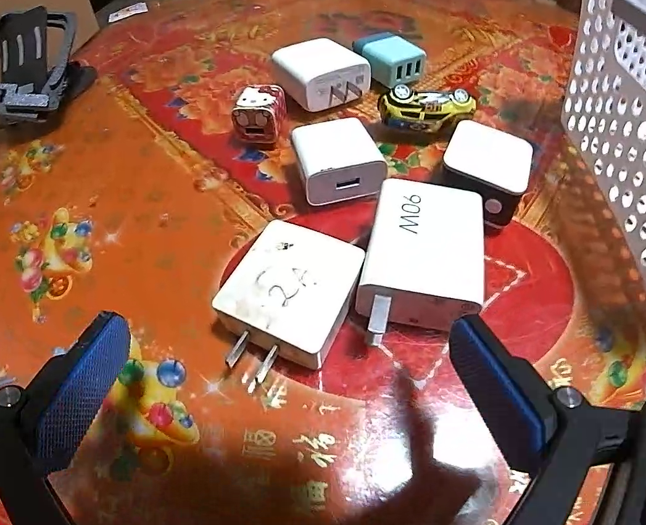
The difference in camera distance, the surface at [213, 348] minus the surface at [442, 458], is 1.1 in.
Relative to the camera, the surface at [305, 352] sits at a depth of 5.4 in.
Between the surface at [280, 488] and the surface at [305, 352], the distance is 2.3 in.
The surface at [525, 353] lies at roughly 6.2 in from the camera.
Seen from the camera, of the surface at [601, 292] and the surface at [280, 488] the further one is the surface at [601, 292].
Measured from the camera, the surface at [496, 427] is 3.4 in away.
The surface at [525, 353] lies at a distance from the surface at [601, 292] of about 2.6 in.
